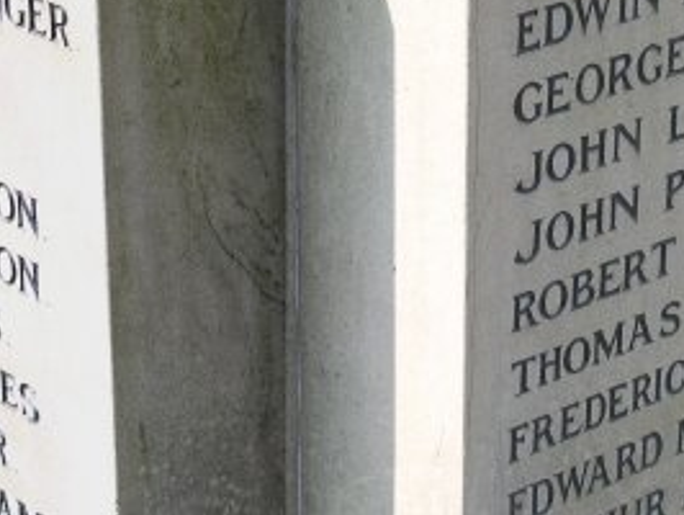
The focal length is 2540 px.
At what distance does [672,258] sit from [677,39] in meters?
0.29

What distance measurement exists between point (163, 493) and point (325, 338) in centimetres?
27

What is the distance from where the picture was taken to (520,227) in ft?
9.68

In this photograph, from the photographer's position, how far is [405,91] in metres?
2.88

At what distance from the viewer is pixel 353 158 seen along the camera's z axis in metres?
2.99

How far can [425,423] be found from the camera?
3.02 m

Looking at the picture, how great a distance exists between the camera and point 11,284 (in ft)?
10.3

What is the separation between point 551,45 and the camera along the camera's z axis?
289 cm

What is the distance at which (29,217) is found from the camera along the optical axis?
10.0 feet

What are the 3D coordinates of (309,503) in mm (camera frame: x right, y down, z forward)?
(-41, 313, 3252)

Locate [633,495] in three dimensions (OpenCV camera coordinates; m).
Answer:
(0.37, 0.30, 3.24)

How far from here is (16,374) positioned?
10.4 ft

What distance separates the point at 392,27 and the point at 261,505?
0.70 m

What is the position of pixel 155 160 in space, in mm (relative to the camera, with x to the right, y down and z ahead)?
(-217, -112, 2960)

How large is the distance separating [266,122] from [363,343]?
0.29 metres

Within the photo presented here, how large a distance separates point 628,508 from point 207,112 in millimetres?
758

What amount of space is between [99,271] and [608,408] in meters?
0.66

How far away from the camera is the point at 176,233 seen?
9.90ft
